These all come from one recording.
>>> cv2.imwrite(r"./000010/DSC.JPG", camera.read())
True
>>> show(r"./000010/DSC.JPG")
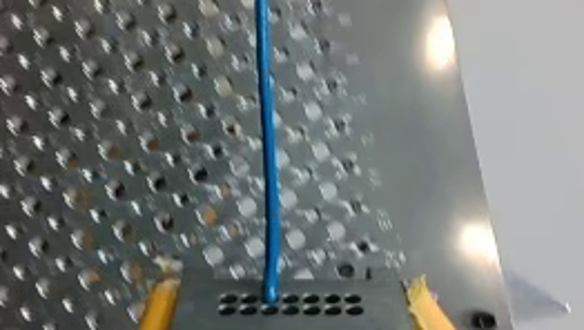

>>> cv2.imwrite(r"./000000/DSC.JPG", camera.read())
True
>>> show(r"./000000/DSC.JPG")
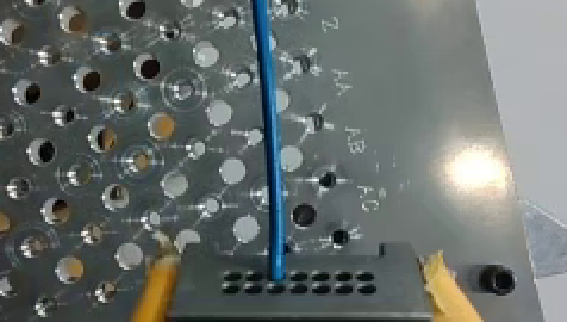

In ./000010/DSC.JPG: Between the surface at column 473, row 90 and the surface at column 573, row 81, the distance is 2.0 inches.
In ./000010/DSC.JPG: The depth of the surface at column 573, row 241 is 13.2 inches.
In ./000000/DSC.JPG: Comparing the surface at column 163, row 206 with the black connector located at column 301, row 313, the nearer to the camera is the black connector located at column 301, row 313.
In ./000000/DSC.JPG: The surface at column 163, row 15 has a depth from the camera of 9.4 inches.
